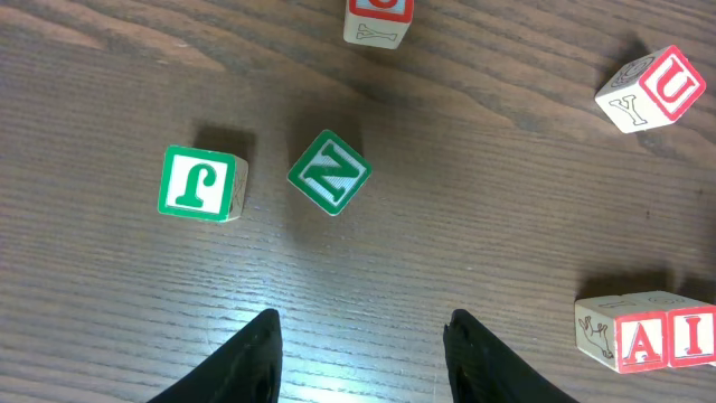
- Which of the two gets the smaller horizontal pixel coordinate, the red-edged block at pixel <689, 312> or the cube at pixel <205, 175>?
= the cube
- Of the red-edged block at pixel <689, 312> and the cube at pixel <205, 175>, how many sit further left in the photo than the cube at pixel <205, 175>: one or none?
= none
